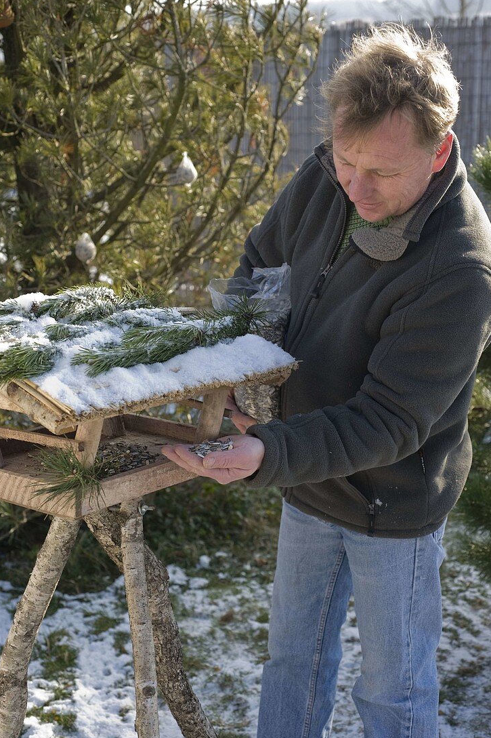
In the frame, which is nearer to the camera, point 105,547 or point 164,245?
point 105,547

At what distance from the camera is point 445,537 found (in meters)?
4.08

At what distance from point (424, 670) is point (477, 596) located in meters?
1.87

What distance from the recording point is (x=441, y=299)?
4.69 feet

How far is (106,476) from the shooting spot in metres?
1.51

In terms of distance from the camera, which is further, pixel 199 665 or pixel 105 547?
pixel 199 665

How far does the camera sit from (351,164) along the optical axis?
1.47 m

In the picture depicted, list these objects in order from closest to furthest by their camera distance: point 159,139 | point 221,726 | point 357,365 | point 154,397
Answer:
point 154,397
point 357,365
point 221,726
point 159,139

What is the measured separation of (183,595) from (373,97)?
8.69 ft

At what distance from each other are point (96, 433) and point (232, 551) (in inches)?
101

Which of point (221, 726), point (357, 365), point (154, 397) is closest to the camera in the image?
point (154, 397)

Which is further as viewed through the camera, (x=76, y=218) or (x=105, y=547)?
(x=76, y=218)

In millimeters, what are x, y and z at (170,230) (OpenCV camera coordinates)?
(-335, -620, 3324)

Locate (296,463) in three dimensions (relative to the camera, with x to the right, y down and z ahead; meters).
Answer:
(0.10, 0.18, 1.42)

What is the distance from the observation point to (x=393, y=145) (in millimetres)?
1398

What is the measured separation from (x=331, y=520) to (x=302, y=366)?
0.37 m

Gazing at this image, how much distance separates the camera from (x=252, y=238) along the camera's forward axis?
2.03 meters

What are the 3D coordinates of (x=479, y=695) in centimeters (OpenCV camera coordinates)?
(87, 121, 276)

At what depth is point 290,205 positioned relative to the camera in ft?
6.20

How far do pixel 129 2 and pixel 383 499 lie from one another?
2244mm

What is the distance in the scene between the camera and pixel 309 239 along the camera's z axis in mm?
1836

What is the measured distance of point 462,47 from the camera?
669 cm

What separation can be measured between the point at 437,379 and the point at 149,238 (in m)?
2.17
